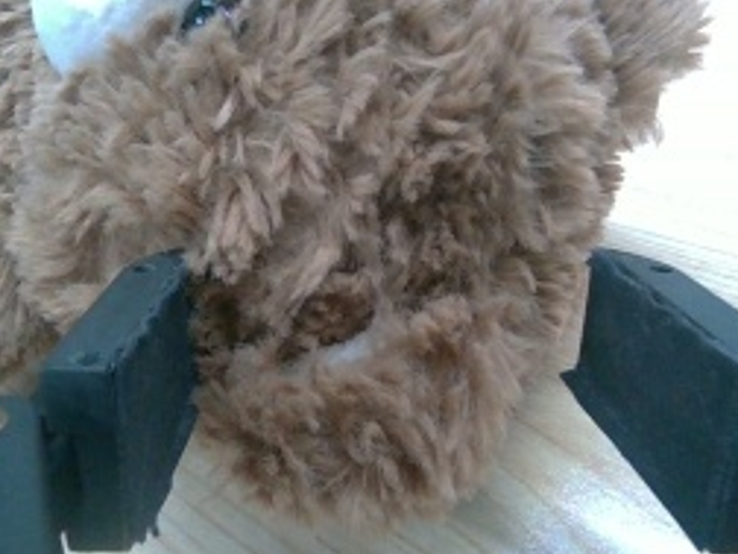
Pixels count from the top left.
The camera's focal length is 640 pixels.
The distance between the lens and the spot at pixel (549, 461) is 141 mm.
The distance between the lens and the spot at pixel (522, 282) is 93 mm.
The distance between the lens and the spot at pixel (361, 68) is 83 mm.
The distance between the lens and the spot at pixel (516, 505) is 136 mm.
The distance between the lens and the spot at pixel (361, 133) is 84 mm.
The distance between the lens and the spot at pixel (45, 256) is 94 mm.
